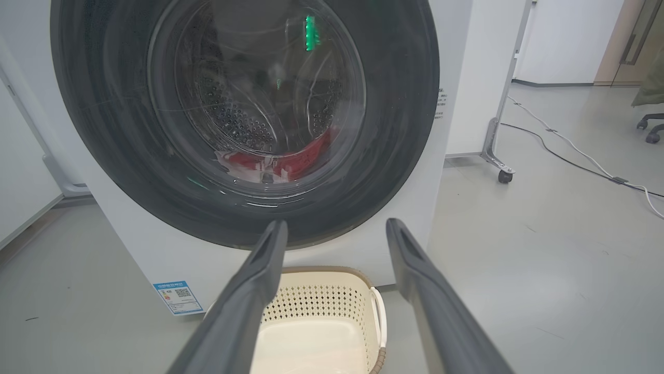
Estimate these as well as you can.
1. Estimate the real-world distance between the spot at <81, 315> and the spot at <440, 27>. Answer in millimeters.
854
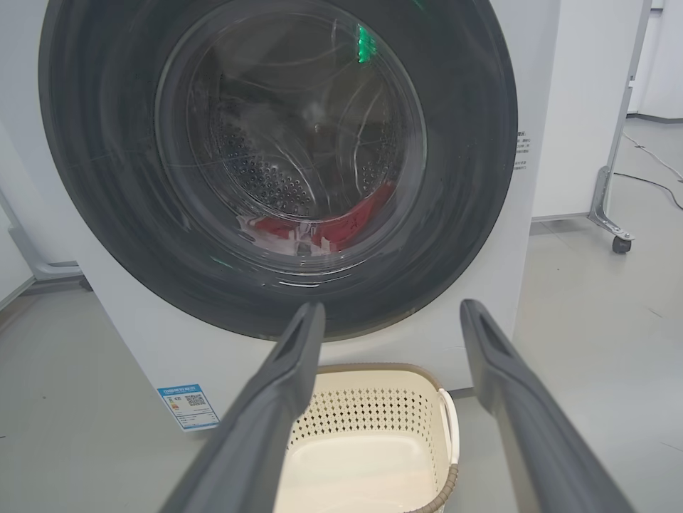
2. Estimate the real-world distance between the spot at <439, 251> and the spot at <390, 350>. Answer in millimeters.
196
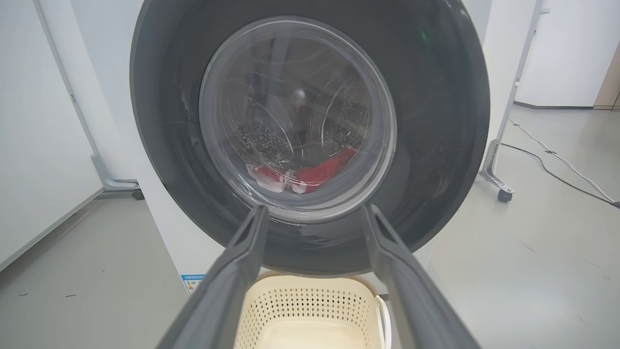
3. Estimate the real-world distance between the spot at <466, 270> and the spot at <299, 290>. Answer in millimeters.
600
